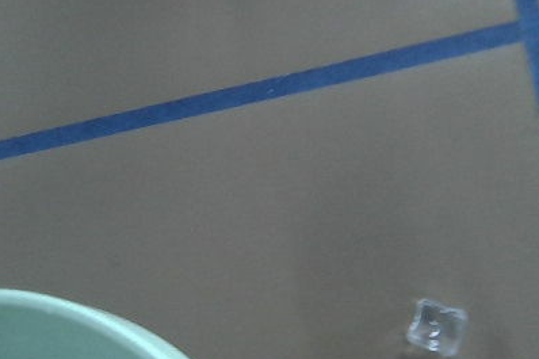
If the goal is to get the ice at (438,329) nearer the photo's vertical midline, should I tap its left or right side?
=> right
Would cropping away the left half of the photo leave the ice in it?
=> yes
